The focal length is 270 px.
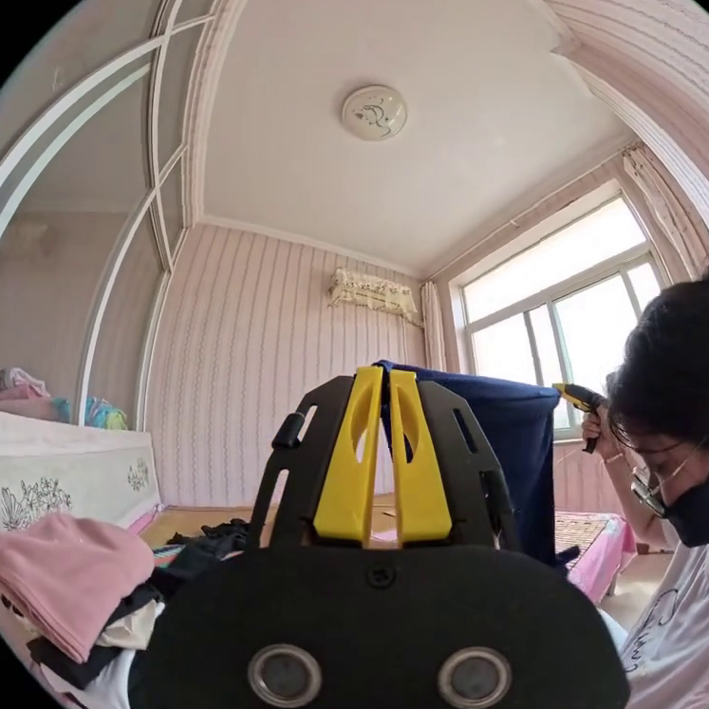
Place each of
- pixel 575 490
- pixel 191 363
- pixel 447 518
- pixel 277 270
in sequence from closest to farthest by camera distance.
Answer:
pixel 447 518 → pixel 575 490 → pixel 191 363 → pixel 277 270

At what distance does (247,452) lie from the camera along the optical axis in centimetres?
231.6

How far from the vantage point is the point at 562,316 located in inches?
88.41

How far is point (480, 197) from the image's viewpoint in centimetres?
244.7

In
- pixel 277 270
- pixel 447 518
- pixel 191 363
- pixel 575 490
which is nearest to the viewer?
pixel 447 518

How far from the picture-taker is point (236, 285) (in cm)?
268.1

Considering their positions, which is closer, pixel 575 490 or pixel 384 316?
pixel 575 490

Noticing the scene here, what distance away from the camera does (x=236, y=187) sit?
2.318 metres

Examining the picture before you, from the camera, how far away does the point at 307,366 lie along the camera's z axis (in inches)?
111.00

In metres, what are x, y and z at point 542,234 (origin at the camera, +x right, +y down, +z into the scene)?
(2.200, -1.482, 2.501)

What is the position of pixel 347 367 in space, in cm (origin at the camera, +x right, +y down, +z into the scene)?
(-7.4, 14.7, 297.4)

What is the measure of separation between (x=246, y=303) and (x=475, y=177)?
2705 millimetres

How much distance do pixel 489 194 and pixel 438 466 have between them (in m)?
3.260

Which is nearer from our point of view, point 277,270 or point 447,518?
point 447,518

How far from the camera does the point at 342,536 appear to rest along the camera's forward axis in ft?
0.190

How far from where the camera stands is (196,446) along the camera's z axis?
2125 mm

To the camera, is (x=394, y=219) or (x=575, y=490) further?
(x=394, y=219)

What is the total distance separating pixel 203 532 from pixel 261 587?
2040 mm

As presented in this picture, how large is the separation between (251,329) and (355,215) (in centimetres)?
169.0

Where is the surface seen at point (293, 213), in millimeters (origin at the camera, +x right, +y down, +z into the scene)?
(-711, -1572, 2738)

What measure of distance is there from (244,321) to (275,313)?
347 millimetres

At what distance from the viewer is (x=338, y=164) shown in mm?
2158

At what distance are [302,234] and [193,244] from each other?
1.291 metres
